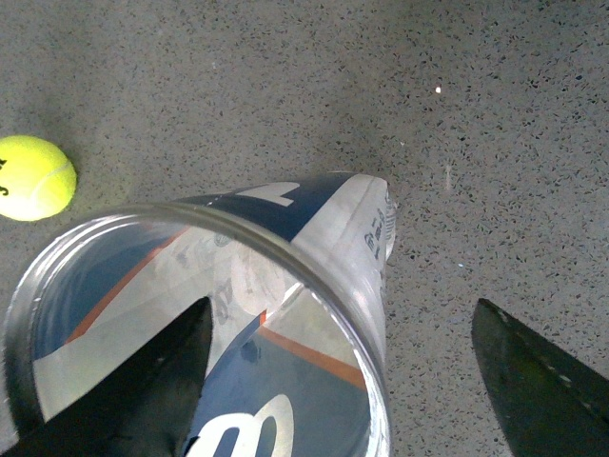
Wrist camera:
### gripper to the ball: go left or go right?
left

### Is the ball beyond where the jaws end up after a 30 centimeters advance along their pointing direction? True or false?
false

